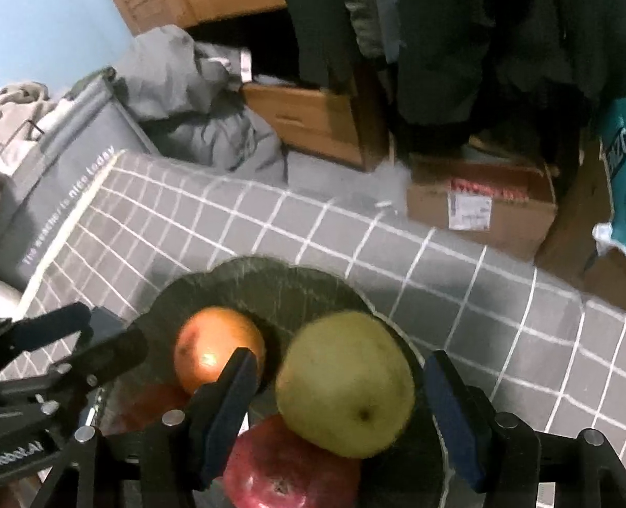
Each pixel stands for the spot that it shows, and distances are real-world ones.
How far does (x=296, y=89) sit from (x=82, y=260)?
1.806 ft

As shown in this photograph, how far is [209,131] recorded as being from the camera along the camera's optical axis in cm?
69.3

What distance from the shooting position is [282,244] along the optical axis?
0.25 m

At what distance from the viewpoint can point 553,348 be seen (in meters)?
0.15

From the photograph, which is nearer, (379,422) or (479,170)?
(379,422)

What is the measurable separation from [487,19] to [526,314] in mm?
309

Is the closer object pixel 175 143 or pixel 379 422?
pixel 379 422

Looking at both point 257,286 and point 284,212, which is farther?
point 284,212

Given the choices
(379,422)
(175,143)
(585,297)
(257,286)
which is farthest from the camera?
(175,143)

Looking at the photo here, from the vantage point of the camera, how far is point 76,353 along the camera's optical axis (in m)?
0.10

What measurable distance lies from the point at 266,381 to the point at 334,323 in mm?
99

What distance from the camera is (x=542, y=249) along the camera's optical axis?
0.49 metres

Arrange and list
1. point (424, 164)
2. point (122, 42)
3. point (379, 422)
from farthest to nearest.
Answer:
point (122, 42)
point (424, 164)
point (379, 422)

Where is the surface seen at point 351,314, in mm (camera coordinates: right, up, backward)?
(17, -28, -143)

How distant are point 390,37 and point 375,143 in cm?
38.8

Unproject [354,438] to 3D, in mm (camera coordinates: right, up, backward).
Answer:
(16, -75, -115)

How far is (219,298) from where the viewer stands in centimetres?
23.0

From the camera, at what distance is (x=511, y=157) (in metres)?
0.55

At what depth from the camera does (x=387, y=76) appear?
40.9 centimetres

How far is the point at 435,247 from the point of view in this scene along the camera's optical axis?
0.681ft

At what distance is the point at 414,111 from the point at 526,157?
35.5 cm

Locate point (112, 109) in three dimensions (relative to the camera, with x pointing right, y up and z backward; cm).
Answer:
(-30.7, 22.3, -38.3)

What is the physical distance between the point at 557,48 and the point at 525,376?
1.274ft
